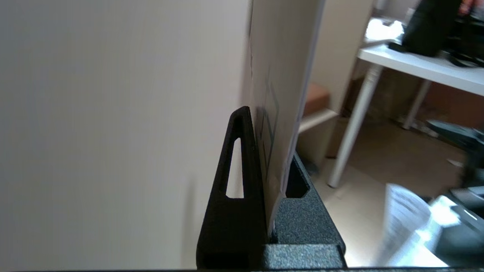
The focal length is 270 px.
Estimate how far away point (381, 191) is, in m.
1.392
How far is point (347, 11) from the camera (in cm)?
101.4
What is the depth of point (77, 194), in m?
0.431
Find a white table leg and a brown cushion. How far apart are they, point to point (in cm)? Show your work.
White table leg: at (374, 71), depth ~ 105.6 cm
Brown cushion: at (317, 101), depth ~ 116.0 cm
Difference across the image ~ 22.1 cm
Depth difference = 116.0 - 105.6 = 10.4 cm
Distance = sqrt(difference across the image**2 + depth difference**2) = sqrt(22.1**2 + 10.4**2) = 24.4 cm
